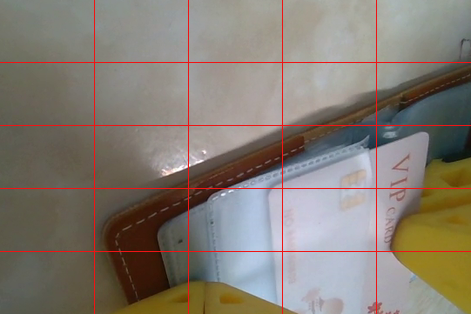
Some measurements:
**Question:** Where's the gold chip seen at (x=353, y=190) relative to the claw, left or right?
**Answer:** Right for the gold chip seen at (x=353, y=190).

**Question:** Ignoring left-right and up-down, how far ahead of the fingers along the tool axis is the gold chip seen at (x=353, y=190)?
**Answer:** Approximately 0.6in.

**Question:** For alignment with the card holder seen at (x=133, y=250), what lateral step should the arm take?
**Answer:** It's 0.6in left.

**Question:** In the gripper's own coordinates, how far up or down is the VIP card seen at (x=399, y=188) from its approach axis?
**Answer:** Just 0.9in up.

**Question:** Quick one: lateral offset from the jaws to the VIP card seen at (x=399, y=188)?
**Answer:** Estimate: 2.4in right.

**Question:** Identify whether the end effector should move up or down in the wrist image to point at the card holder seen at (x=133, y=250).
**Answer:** Needs to go up.

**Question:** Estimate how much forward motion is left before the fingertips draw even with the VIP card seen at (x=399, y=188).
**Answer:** Roughly 0.9in ahead of the tips.

